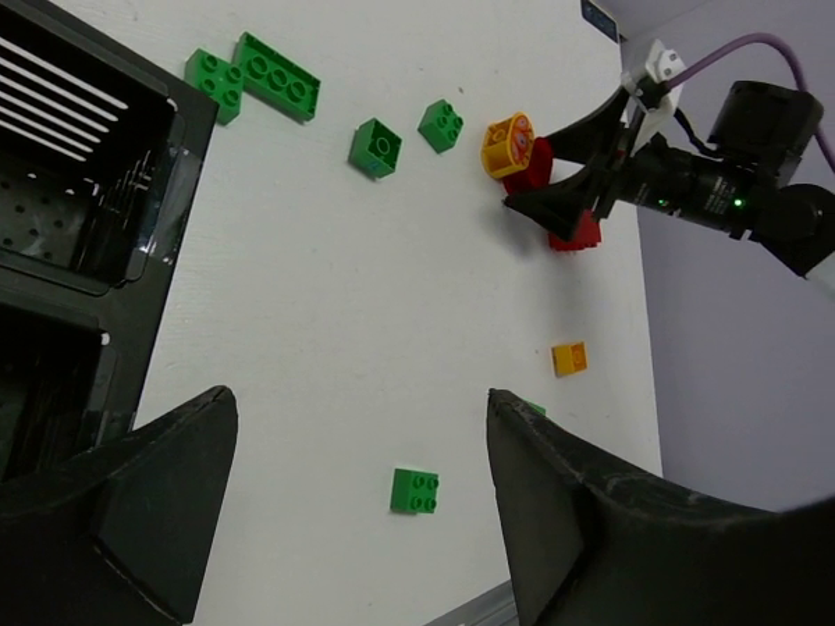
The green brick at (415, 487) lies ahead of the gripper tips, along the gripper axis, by 0.10 m.
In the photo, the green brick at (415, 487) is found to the right of the gripper.
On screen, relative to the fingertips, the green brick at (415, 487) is lower.
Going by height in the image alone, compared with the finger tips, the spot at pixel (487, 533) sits lower.
